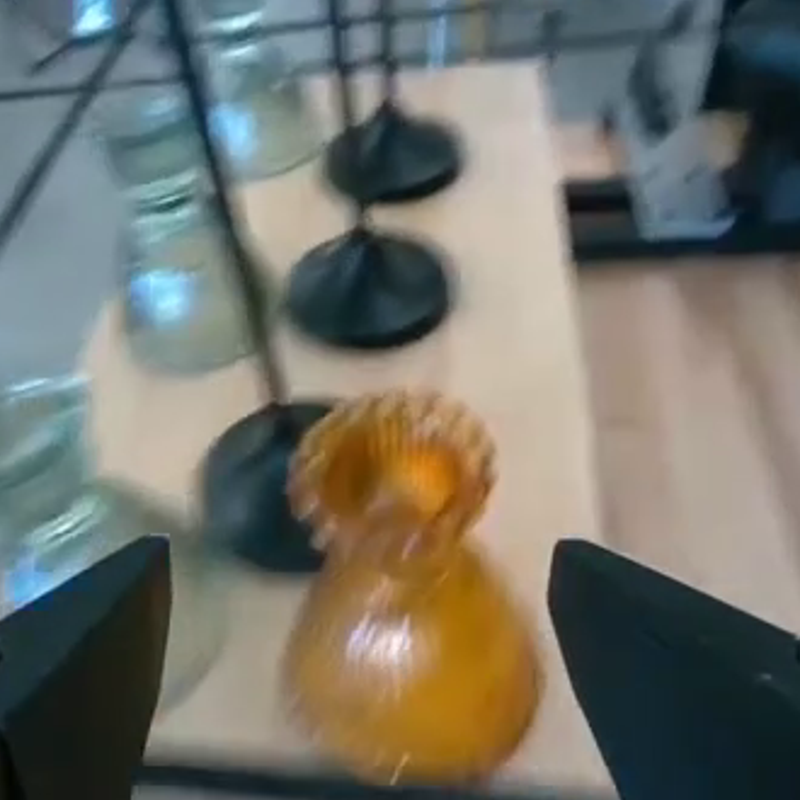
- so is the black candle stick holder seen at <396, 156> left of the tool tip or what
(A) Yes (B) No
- (B)
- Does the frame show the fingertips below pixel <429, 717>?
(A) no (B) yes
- (A)
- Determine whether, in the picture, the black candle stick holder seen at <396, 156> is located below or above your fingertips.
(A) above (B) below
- (A)
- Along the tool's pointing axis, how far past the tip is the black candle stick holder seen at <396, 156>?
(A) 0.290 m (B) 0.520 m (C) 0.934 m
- (A)
